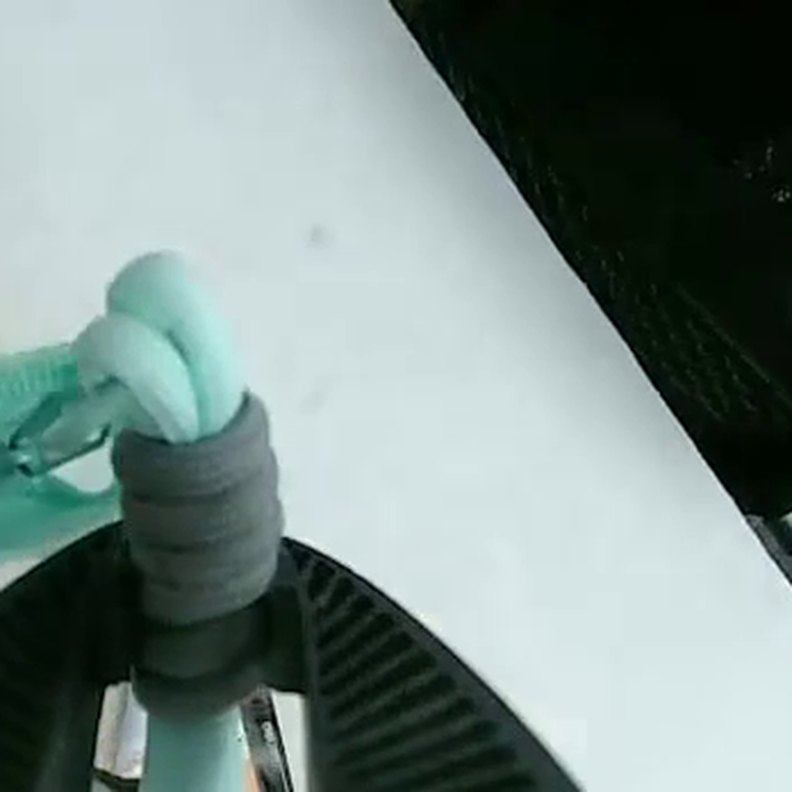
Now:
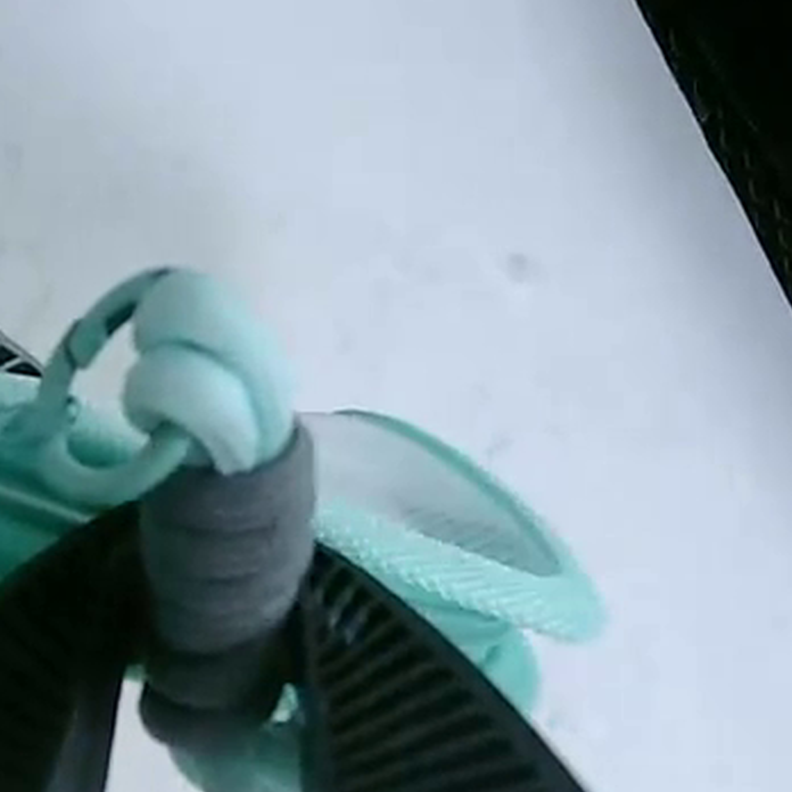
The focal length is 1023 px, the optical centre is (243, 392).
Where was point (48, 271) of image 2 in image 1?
out of view
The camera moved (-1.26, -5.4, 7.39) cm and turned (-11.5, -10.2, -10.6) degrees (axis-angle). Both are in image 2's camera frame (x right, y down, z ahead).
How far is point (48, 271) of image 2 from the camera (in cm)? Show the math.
In image 1: out of view, so can't triangulate
Estimated depth ~ 29.5 cm
